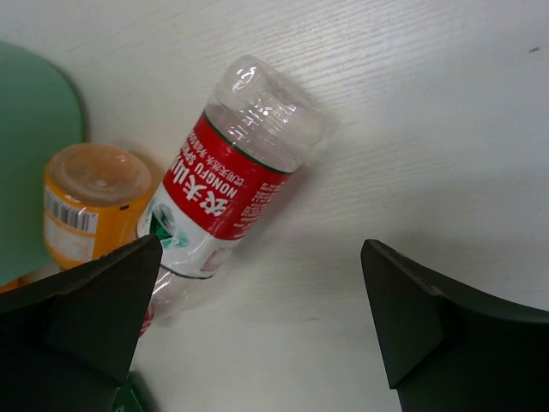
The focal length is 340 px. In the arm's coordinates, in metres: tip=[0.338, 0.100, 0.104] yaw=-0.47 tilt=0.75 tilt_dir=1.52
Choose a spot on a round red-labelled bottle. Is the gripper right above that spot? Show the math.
Round red-labelled bottle: pixel (225, 176)
Where the gripper would land: (310, 210)
Gap right in the picture ≈ -0.031 m
Gap up in the picture ≈ 0.028 m
Picture right, in the arm's axes = (cos(yaw), sin(yaw)) = (cos(-0.47), sin(-0.47)) = (0.892, -0.453)
Picture up, in the arm's axes = (-sin(yaw), cos(yaw)) = (0.453, 0.892)
Move = gap right × picture right + gap up × picture up = -0.031 × (0.892, -0.453) + 0.028 × (0.453, 0.892) = (-0.015, 0.039) m
Target = tip + move = (0.338, 0.100) + (-0.015, 0.039) = (0.323, 0.139) m
Distance to move = √((-0.015)² + 0.039²) = 0.042 m
Lined up (within 0.02 m)? 0.042 ≥ 0.02, so no
